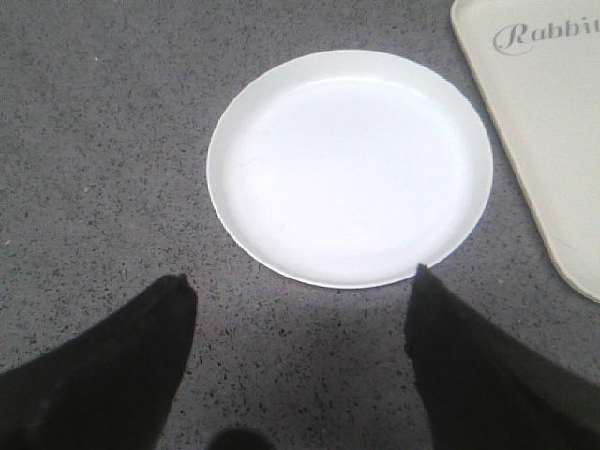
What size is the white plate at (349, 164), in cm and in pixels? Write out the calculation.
Actual size ≈ 18.2 cm
Edge pixels: (207, 168), (491, 168)
Size in pixels = 491 - 207 = 284 px
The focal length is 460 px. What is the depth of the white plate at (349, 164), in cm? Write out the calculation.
Distance = focal length · actual size / size in pixels = 460 · 18.2 / 284 = 29.5 cm
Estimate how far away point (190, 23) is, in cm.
40.6
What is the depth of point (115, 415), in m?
0.080
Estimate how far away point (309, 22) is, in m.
0.394
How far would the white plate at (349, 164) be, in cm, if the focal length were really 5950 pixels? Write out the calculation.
Distance = focal length · actual size / size in pixels = 5950 · 18.2 / 284 = 381.3 cm
